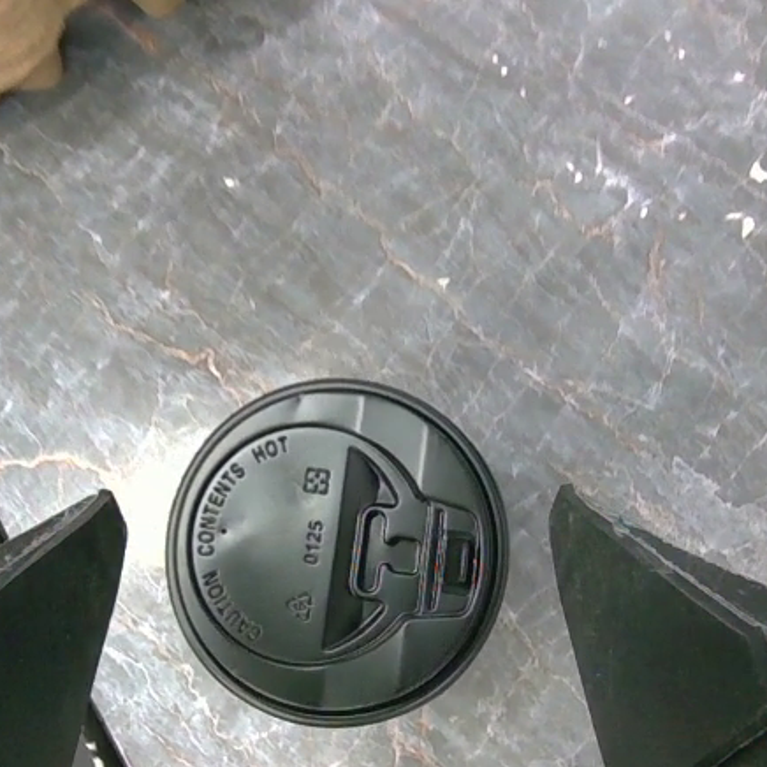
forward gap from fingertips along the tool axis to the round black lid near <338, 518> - 1.8cm.
